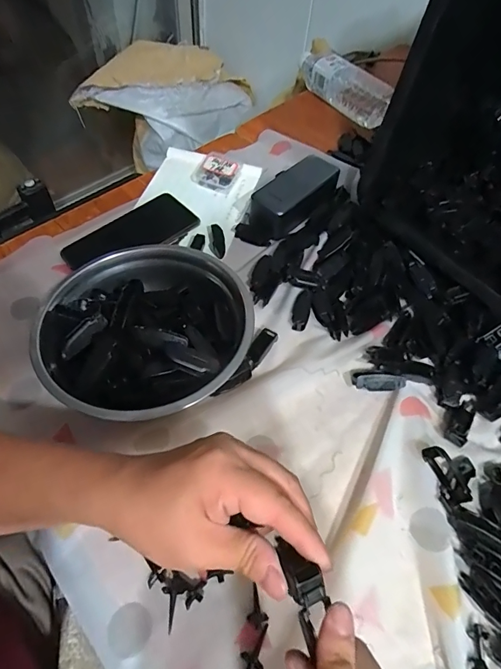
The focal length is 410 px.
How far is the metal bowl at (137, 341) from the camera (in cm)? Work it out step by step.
Edge pixels: (30, 334), (254, 332)
True size ≈ 22.7 cm
Apparent size = √((254 - 30)² + (334 - 332)²) = 224 px
Depth = focal length · true size / apparent size = 410 · 22.7 / 224 = 41.5 cm
